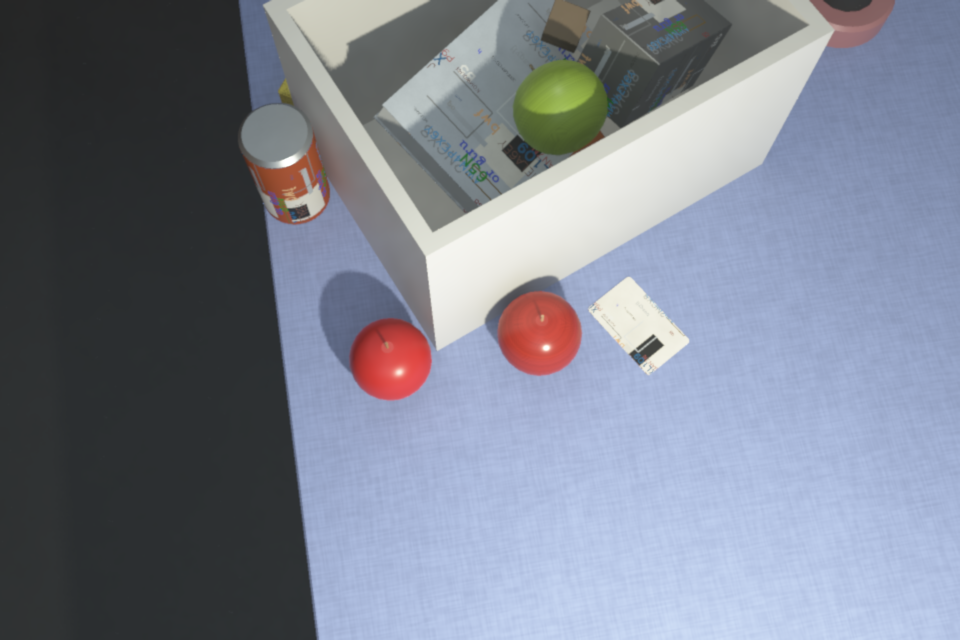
What's the z-distance of the spot at (143, 339) from the camera (inches)? Answer: 71.3
Let me know the depth of the block at (565, 25). [inches] Answer: 34.1
distance from camera to the box at (651, 52) (inches)? Answer: 32.7
Is the spot at (602, 11) more in the foreground than the spot at (457, 183)? Reply YES or NO. Answer: NO
Determine whether the spot at (33, 68) is positioned farther from the camera than the card at (638, 325). Reply YES or NO. Answer: YES
